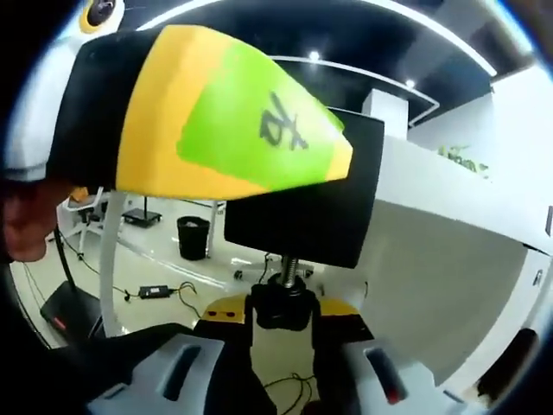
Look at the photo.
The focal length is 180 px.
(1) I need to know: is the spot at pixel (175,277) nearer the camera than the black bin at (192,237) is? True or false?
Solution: true
